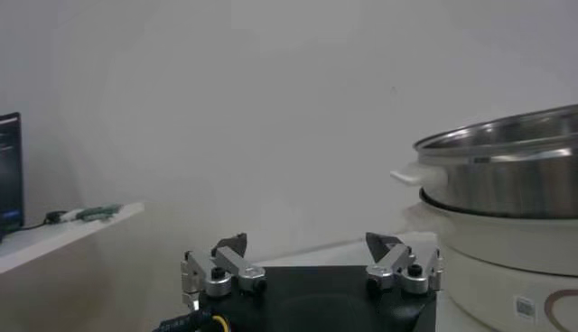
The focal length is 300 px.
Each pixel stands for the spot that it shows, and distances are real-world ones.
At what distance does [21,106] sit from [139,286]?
52.8 cm

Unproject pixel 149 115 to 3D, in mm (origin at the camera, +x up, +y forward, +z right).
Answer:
(125, 696, -336)

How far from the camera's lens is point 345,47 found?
645 mm

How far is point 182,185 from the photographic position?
0.710 meters

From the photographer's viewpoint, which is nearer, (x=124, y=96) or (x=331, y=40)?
(x=331, y=40)

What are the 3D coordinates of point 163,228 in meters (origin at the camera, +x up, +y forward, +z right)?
(-0.147, 0.727, -0.317)

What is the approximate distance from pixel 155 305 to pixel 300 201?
46.2 centimetres

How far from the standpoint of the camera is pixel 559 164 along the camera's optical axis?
24.5cm

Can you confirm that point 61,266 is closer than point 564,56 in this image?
No

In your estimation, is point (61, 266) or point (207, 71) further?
point (61, 266)

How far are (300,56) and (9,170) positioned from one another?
0.662 metres

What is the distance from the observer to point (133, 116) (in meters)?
0.699

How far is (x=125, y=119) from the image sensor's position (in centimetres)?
70.1

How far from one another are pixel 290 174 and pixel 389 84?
29.7 centimetres

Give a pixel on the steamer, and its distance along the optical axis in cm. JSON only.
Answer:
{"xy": [506, 172], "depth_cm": 27.2}

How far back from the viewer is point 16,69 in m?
0.708

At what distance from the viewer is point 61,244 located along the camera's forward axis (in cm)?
40.5

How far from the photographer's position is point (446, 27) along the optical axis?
0.625m
